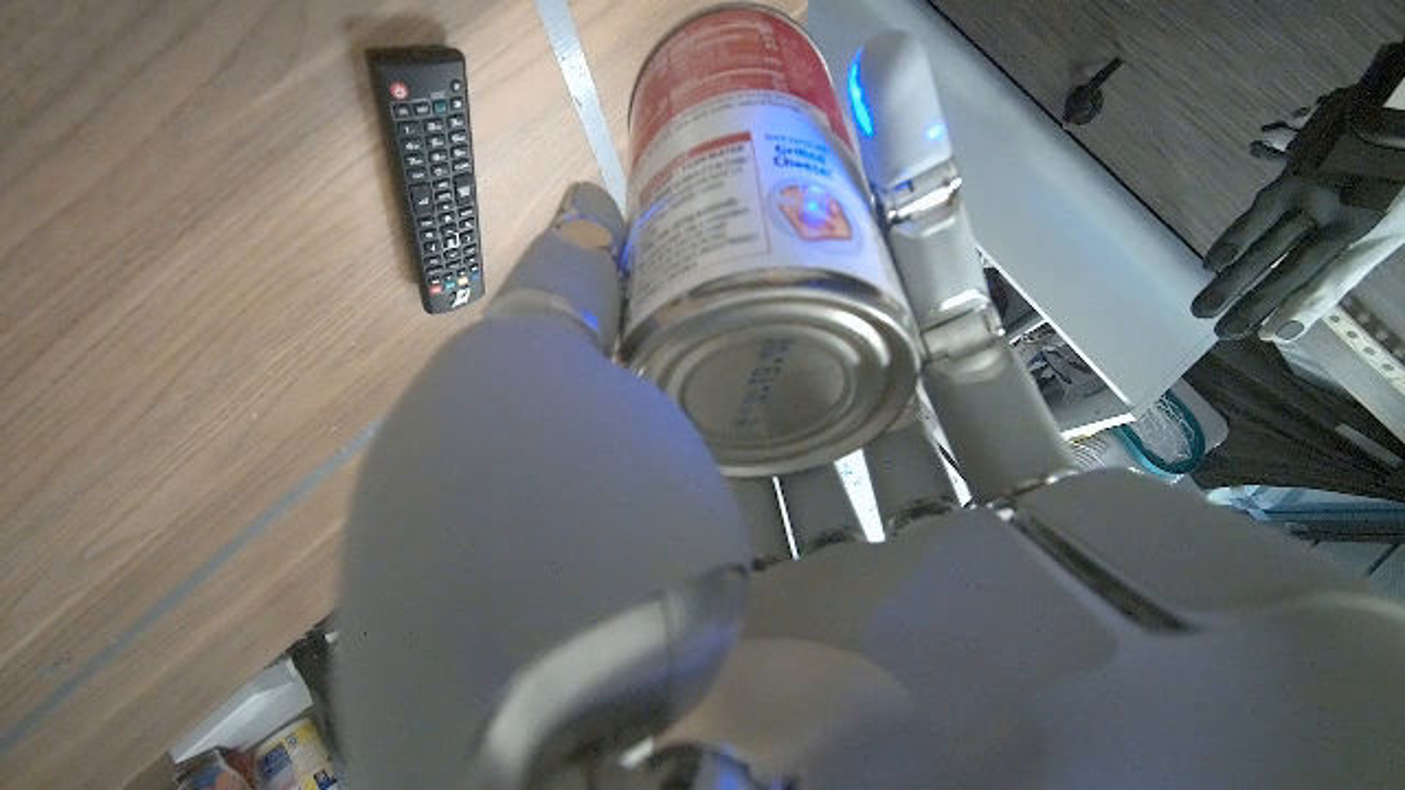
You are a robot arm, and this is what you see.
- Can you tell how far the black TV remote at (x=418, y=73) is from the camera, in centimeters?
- 24.8 centimeters
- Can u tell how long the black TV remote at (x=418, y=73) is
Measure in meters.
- 0.160 meters
